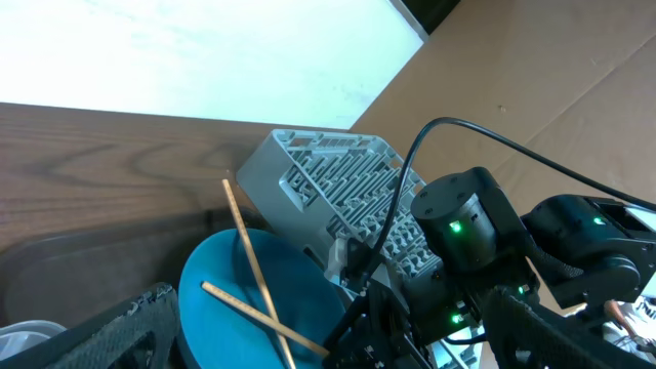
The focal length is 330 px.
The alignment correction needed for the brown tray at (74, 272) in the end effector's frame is 227 mm left and 126 mm down.
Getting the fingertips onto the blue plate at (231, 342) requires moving 99 mm left, 217 mm down and 157 mm forward.
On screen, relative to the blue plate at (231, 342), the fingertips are higher.
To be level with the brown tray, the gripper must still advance 157 mm.
